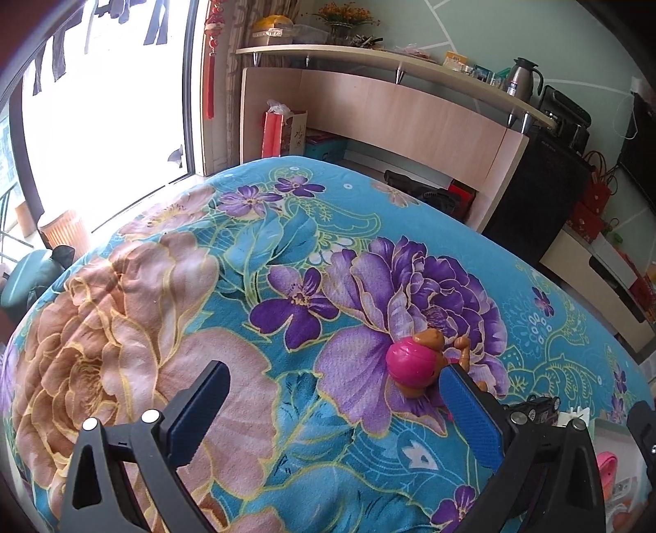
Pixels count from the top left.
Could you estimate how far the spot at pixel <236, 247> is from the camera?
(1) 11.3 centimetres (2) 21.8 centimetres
2
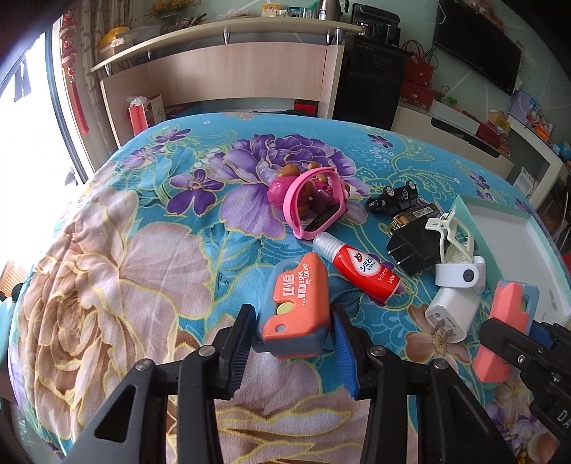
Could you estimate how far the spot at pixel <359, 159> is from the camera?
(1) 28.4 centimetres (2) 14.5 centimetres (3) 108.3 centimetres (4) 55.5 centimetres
1
